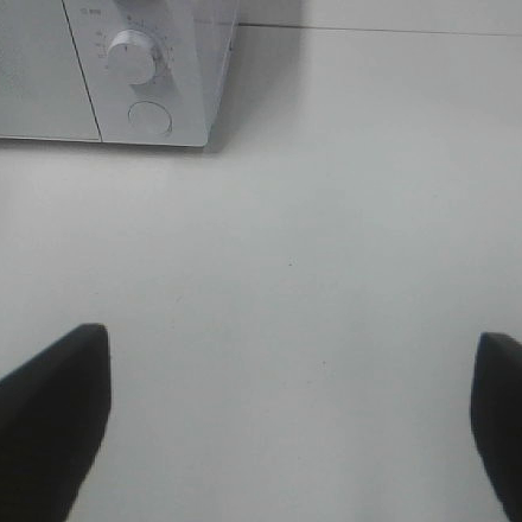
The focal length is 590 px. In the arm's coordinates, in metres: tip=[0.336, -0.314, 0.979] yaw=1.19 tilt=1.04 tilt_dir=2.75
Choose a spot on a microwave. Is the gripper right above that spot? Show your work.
Microwave: pixel (49, 46)
Where the gripper would land: below the picture
Gap right in the picture: about -0.179 m
Gap up in the picture: about 0.334 m
Picture right, in the arm's axes = (cos(yaw), sin(yaw)) = (cos(1.19), sin(1.19)) = (0.372, 0.928)
Picture up, in the arm's axes = (-sin(yaw), cos(yaw)) = (-0.928, 0.372)
Move = gap right * picture right + gap up * picture up = -0.179 * (0.372, 0.928) + 0.334 * (-0.928, 0.372) = (-0.377, -0.042) m
Goal = tip + move = (0.336, -0.314) + (-0.377, -0.042) = (-0.041, -0.356) m
Length of the move = sqrt((-0.377)^2 + (-0.042)^2) = 0.379 m
Lined up (within 0.02 m)? 0.379 >= 0.02, so no
